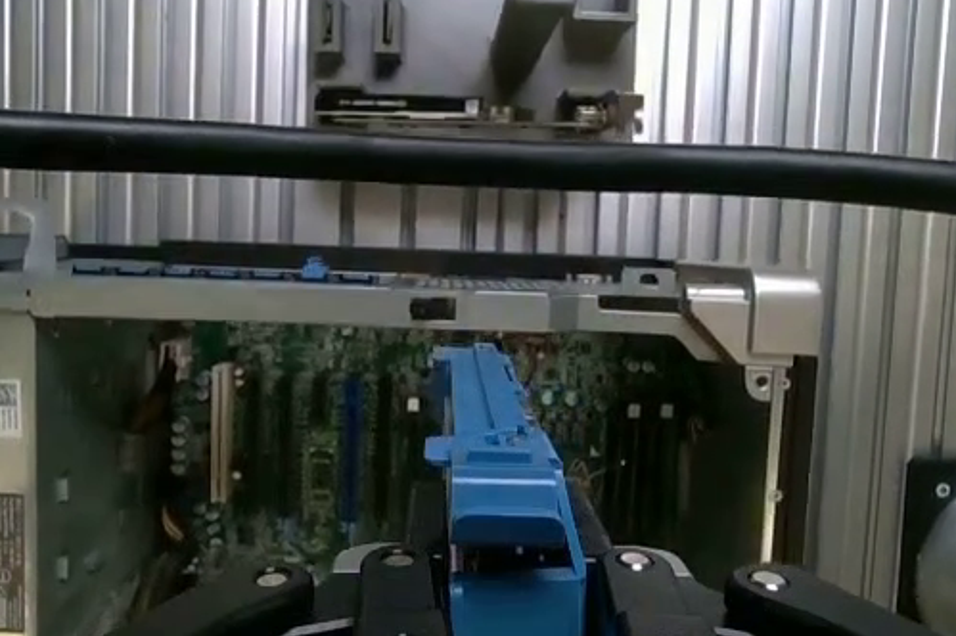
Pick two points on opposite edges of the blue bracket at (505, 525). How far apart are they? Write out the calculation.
Real size ≈ 1.9 cm
Endpoints: (451, 534), (572, 516)
Size in pixels = √((572 − 451)² + (534 − 516)²) = 122 px
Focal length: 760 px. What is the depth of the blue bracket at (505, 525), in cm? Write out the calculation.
Distance = focal length × real size / size in pixels = 760 × 1.9 / 122 = 11.8 cm
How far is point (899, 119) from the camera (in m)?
0.489
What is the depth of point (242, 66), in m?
0.481
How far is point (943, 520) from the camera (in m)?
0.500
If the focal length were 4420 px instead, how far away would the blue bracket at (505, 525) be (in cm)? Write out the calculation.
Distance = focal length × real size / size in pixels = 4420 × 1.9 / 122 = 68.8 cm
